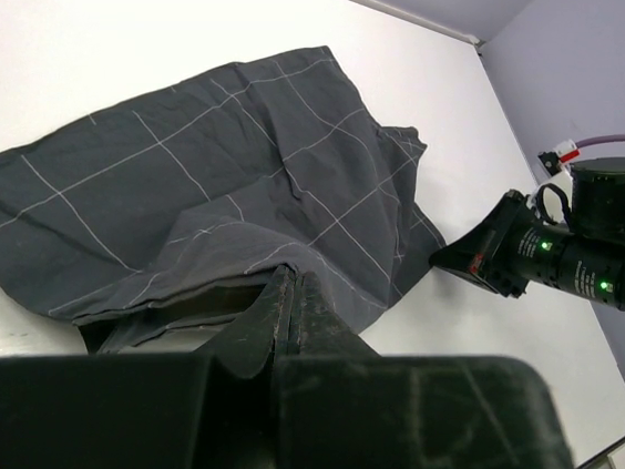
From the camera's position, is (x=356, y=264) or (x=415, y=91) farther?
(x=415, y=91)

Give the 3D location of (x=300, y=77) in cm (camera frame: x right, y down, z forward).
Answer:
(-1.4, -19.0, 52.1)

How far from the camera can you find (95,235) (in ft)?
1.07

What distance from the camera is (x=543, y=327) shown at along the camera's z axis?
1.915 feet

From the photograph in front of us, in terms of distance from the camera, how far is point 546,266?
394mm

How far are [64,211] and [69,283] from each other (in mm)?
57

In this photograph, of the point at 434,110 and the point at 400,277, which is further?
the point at 434,110

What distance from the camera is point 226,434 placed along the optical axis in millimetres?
50

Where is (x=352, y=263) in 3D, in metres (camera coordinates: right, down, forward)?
(0.040, 0.029, 0.432)

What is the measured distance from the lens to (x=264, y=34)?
53.3 centimetres

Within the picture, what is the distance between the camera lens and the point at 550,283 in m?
0.40

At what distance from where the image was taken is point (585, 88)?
2.371 ft

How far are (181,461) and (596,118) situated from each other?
0.86 meters

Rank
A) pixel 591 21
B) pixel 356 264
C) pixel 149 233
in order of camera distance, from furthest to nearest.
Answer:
pixel 591 21 > pixel 356 264 > pixel 149 233

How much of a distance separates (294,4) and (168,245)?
42.2 cm

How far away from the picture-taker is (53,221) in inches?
12.45

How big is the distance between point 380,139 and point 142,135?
28.4 cm

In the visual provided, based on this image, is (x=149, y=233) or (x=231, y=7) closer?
(x=149, y=233)

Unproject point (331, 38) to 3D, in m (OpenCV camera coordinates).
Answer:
(0.027, -0.276, 0.606)

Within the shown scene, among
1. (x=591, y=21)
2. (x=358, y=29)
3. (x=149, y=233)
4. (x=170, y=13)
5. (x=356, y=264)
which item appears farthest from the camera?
(x=591, y=21)

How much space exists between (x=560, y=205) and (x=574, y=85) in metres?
0.43

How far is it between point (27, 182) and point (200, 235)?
0.13 meters

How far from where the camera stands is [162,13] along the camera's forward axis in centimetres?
46.2
